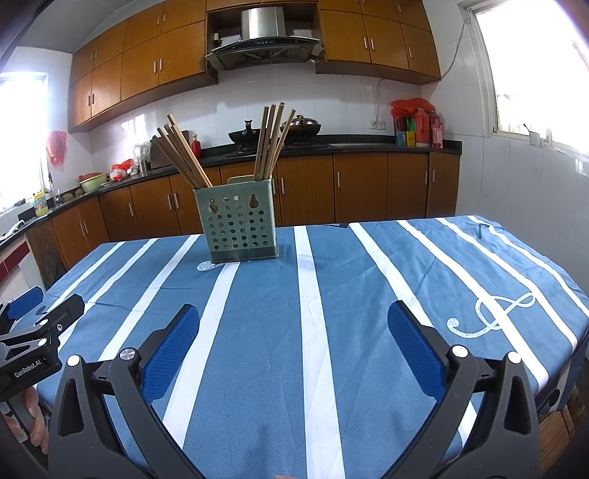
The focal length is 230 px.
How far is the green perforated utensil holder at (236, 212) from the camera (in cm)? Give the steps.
True size ≈ 12.6 cm
Edge pixels: (201, 223), (274, 215)
Size in pixels = √((274 - 201)² + (223 - 215)²) = 73 px
Depth = focal length · true size / size in pixels = 230 · 12.6 / 73 = 39.7 cm
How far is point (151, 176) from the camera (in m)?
1.339
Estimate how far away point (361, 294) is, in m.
0.293
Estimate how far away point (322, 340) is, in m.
0.227
